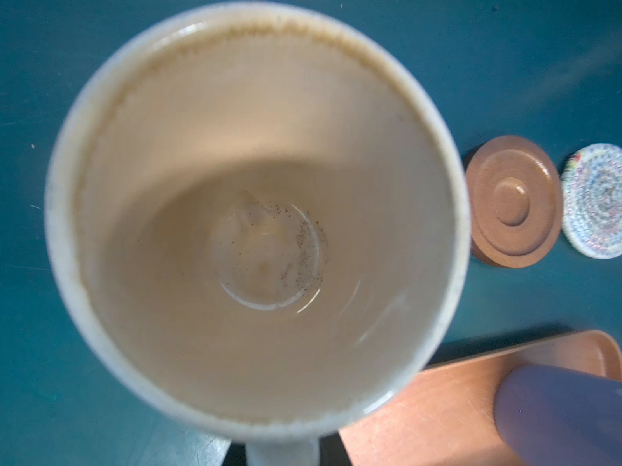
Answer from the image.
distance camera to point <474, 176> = 0.244m
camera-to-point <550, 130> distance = 0.287m
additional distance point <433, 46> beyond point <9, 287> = 0.113m
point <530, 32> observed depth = 0.289m
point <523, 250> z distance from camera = 0.256m
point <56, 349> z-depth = 0.146m
